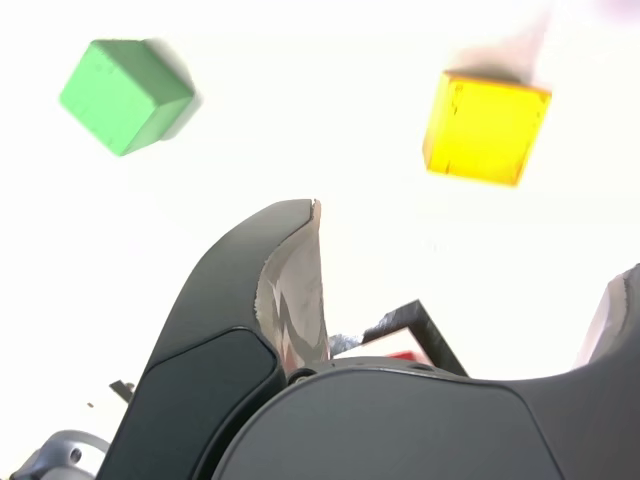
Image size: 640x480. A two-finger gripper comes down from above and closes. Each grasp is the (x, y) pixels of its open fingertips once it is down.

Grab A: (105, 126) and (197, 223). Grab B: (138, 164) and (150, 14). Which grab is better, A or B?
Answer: B

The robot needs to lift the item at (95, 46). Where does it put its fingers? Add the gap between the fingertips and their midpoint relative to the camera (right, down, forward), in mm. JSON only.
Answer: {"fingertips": [[90, 33], [187, 152]], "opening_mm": 77, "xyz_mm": [-97, -80, 215]}

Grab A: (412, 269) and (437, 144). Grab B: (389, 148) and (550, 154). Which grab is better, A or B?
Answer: B

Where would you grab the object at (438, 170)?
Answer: [[409, 113], [542, 136]]

